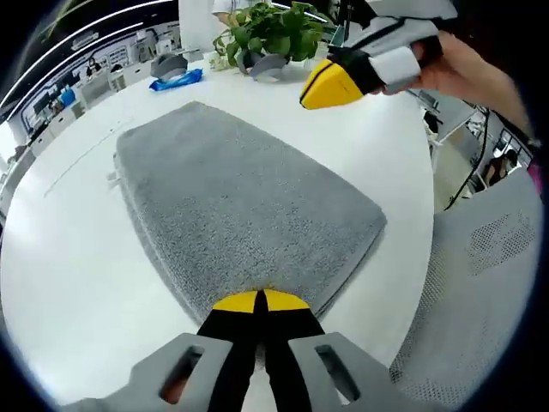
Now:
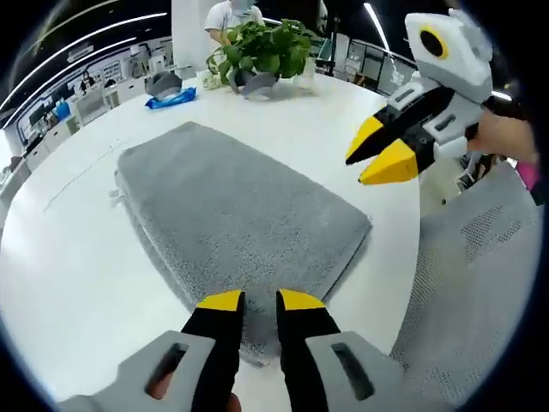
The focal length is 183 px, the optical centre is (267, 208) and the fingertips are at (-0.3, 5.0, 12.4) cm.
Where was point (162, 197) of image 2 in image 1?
[159, 178]
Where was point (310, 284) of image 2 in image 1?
[315, 284]
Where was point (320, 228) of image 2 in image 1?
[330, 220]
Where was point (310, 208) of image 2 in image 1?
[321, 195]
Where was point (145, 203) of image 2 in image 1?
[139, 186]
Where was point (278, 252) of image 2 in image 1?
[281, 246]
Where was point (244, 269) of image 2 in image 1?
[243, 265]
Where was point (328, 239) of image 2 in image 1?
[339, 233]
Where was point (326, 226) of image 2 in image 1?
[337, 217]
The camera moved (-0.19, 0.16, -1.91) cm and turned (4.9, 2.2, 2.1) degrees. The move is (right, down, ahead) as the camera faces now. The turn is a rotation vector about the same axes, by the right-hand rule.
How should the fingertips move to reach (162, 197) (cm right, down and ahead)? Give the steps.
In image 1: (159, 178)
Lens distortion: too large to triangulate
Estimated depth ≈ 18.2 cm
Right of the camera ≈ -11.9 cm
Down from the camera ≈ -1.2 cm
Offset = (right, down, depth) − fingertips = (-11.9, -1.2, 18.2) − (-0.3, 5.0, 12.4) = (-11.6, -6.2, 5.8) cm
Between the fingers? no
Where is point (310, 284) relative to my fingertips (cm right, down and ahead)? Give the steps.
In image 1: (315, 284)
Lens distortion: small
Without the rotation = (315, 284) rotated by (-4.9, -2.2, -2.1) degrees = (312, 300)
Shift in y = 300 − 284 = 16 px
Pixels from centre = 300 − 208 = 92 px
Depth = (focal length × move down − pixels from centre × move ahead) ÷ shift = (183 × 0.16 − 92 × (-1.91)) ÷ 16 = (29.28 − (-175.72)) ÷ 16 = 205 ÷ 16 = 12.8 cm
Right of the camera ≈ 3.3 cm
Down from the camera ≈ 5.8 cm
Offset = (right, down, depth) − fingertips = (3.3, 5.8, 12.8) − (-0.3, 5.0, 12.4) = (3.6, 0.8, 0.4) cm
Between the fingers? maybe
